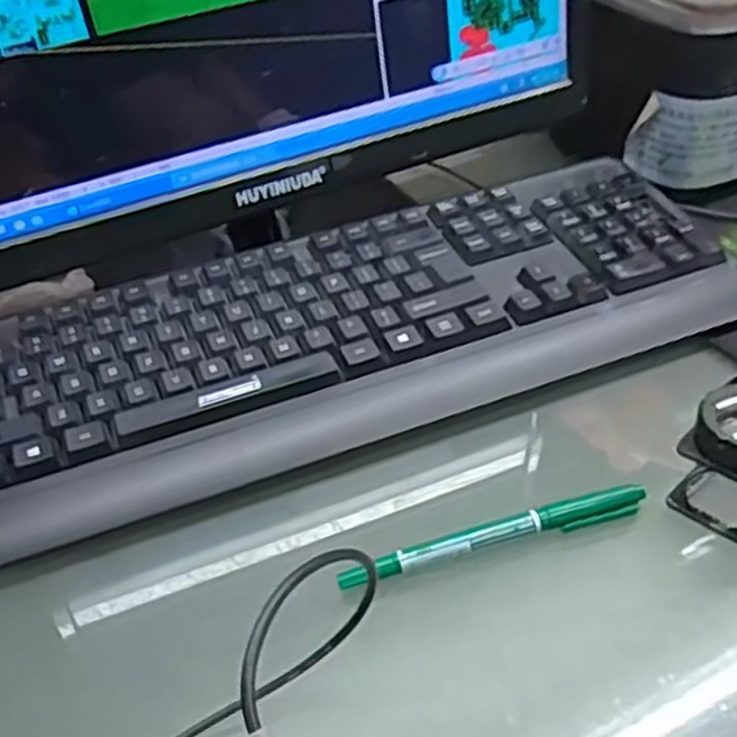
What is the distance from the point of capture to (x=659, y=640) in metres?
0.332

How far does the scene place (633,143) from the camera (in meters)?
0.594

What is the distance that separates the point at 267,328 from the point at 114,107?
0.549m

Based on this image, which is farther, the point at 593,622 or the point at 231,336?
the point at 231,336

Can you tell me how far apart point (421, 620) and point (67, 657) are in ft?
0.476

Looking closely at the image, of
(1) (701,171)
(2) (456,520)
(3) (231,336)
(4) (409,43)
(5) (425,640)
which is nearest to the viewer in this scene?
(5) (425,640)

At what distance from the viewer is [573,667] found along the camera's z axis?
1.074 ft

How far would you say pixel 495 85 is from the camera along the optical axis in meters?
0.543

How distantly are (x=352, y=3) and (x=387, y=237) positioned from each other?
130 millimetres

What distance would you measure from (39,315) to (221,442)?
14.3 cm

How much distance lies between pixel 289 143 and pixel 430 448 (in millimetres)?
205

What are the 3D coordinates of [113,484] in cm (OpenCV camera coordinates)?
(-12.0, 5.4, 39.8)

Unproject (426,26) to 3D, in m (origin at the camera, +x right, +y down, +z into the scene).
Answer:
(0.034, -0.200, 0.507)

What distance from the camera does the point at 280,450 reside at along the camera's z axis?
16.65 inches

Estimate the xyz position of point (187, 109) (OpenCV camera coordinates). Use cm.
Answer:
(-20.1, -28.8, 95.5)

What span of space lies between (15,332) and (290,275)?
15.4cm

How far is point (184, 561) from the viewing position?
1.247 feet

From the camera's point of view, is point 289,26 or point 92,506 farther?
point 289,26

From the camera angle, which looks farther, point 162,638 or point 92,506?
point 92,506

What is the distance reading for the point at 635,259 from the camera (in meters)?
0.488

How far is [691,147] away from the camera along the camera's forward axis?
567mm

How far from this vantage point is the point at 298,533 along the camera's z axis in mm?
387

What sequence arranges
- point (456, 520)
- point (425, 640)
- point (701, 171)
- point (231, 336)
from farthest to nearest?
point (701, 171) → point (231, 336) → point (456, 520) → point (425, 640)
